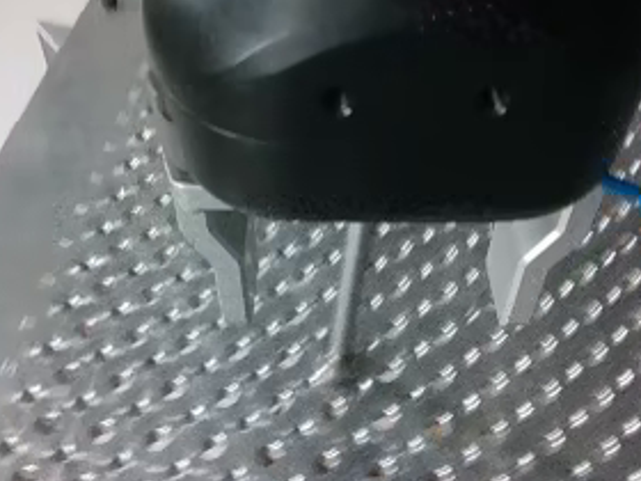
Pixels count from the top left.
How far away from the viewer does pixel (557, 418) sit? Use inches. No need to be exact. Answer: about 10 inches
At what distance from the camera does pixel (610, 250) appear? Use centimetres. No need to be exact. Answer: about 31 centimetres
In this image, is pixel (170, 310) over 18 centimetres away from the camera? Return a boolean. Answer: true
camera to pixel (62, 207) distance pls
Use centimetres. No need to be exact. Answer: about 31 centimetres
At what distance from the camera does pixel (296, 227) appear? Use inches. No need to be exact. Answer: about 12 inches
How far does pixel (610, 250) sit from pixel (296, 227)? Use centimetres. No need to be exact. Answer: about 14 centimetres
